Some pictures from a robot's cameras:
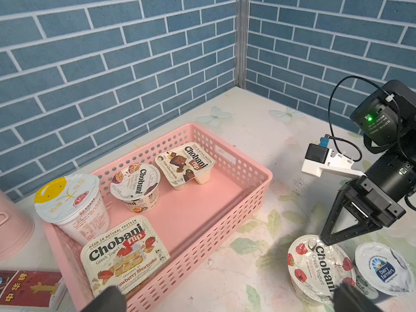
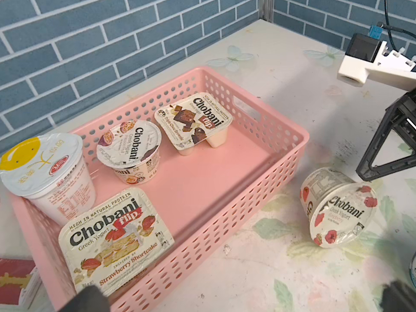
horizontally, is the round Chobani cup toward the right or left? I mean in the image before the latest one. left
